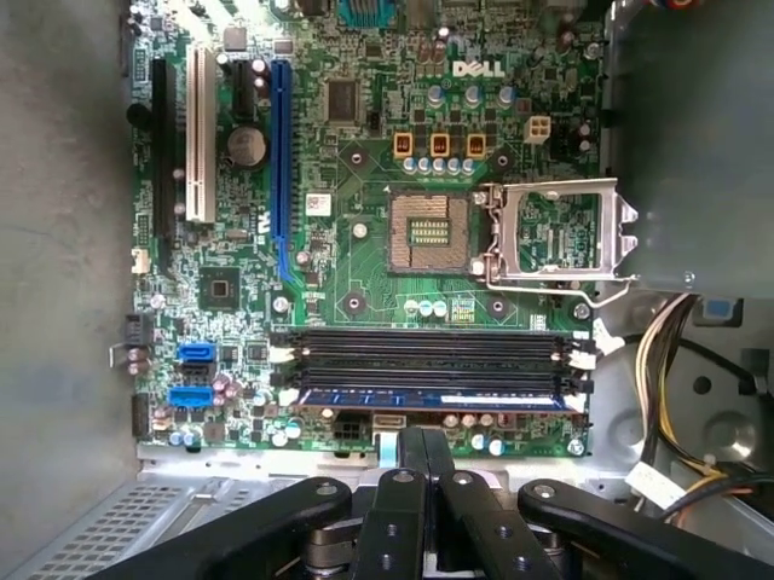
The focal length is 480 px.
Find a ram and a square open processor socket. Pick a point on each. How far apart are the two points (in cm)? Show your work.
Ram: pixel (432, 396), depth ≈ 23.6 cm
Square open processor socket: pixel (426, 233), depth ≈ 24.7 cm
Difference in the image plane ≈ 8.2 cm
Depth difference = 24.7 - 23.6 = 1.1 cm
Total distance = sqrt(difference in the image plane^2 + depth difference^2) = sqrt(8.2^2 + 1.1^2) = 8.3 cm
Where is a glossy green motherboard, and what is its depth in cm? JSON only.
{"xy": [364, 254], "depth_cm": 25.0}
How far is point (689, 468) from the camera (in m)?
0.239
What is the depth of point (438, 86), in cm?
23.6
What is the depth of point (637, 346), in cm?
24.8
